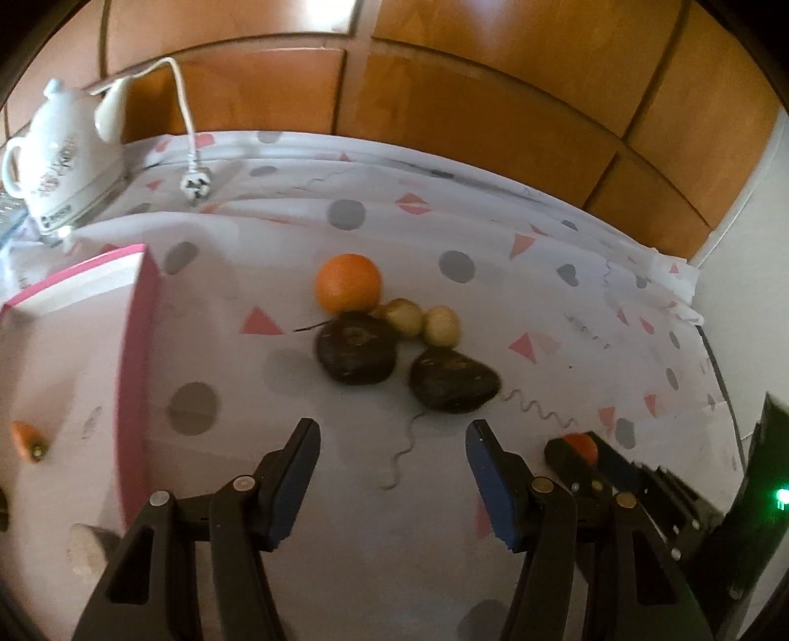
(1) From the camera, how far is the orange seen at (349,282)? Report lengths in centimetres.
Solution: 16.3 centimetres.
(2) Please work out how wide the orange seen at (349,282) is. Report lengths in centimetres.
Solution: Around 3.9 centimetres across.
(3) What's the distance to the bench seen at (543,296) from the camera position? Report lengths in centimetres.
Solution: The camera is 24.8 centimetres from the bench seen at (543,296).
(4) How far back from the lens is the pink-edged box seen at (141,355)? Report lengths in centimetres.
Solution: Its depth is about 12.5 centimetres.
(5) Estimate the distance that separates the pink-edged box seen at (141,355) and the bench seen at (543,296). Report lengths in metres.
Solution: 0.306 metres
